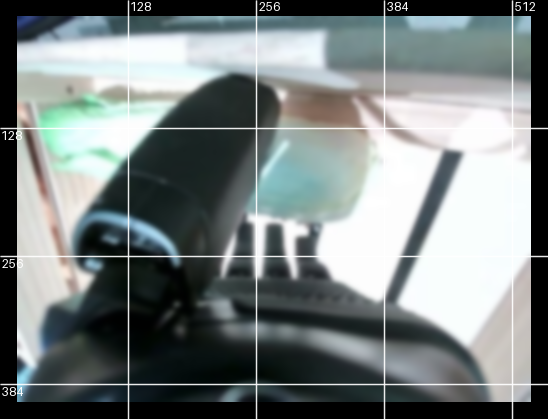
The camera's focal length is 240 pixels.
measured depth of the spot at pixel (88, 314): 4.9 centimetres.
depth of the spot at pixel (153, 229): 5.0 centimetres.
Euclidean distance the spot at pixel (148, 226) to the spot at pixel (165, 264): 1.0 centimetres.
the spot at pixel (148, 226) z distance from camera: 5.0 centimetres.
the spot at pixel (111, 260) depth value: 5.6 centimetres.
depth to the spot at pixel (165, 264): 5.4 centimetres.
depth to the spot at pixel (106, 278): 5.3 centimetres.
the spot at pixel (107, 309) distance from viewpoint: 4.9 centimetres.
